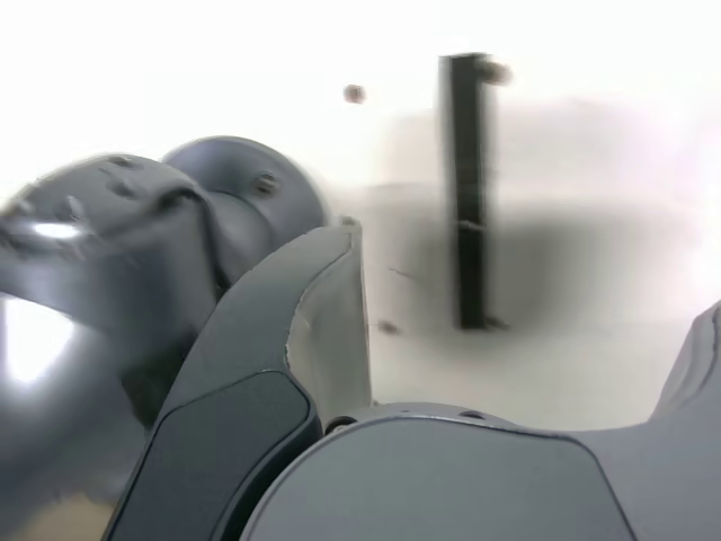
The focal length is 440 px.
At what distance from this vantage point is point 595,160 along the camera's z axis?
205 mm

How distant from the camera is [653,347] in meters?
0.250

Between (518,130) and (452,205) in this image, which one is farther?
(452,205)

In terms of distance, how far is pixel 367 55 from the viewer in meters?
0.197

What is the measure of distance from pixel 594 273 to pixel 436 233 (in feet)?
0.285

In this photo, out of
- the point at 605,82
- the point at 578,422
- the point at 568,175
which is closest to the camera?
the point at 605,82

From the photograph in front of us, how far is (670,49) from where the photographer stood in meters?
0.180

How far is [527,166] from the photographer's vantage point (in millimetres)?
211

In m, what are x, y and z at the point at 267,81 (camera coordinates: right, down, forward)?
(-0.043, -0.090, 0.208)

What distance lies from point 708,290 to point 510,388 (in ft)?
0.391

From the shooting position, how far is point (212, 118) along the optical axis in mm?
220

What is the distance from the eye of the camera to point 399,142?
21.3cm

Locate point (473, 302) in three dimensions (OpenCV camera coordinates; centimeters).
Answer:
(6.7, 1.8, 25.2)

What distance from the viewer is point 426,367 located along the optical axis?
0.280 m

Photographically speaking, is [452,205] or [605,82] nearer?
[605,82]

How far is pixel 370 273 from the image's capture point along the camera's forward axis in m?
0.252

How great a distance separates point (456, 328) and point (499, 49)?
0.491ft

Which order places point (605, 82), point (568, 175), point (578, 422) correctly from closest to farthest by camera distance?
point (605, 82) → point (568, 175) → point (578, 422)

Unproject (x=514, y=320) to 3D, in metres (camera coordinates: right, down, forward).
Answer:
(0.091, 0.029, 0.254)

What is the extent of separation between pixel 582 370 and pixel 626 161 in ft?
0.419

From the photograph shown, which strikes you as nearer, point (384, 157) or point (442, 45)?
point (442, 45)

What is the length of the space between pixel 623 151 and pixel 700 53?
0.146 ft

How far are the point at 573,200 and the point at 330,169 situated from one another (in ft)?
0.400
